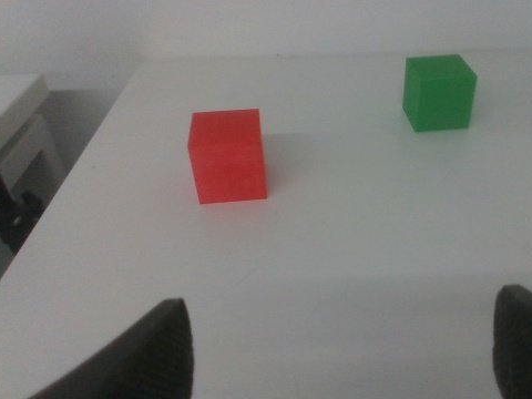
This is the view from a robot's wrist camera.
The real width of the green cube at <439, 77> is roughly 6cm.
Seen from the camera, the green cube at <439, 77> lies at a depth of 43cm.
